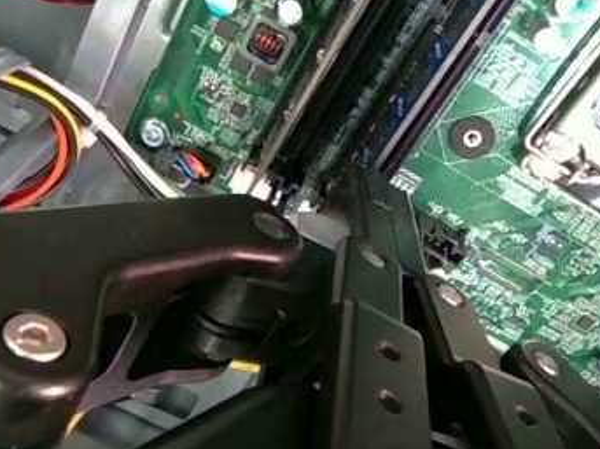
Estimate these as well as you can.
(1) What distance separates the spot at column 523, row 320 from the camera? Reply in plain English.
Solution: Depth: 20.8 cm.
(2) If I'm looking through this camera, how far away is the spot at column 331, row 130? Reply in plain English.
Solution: About 17.9 cm from the camera.
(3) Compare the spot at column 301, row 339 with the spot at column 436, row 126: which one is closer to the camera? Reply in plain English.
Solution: It looks like the spot at column 301, row 339 is nearer.
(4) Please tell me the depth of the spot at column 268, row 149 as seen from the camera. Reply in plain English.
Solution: The depth is 17.3 cm.
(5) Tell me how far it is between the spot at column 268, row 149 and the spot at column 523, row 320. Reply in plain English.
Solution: I'd say 9.6 cm.
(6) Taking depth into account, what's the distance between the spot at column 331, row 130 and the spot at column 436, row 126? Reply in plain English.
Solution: Just about 2.8 cm.
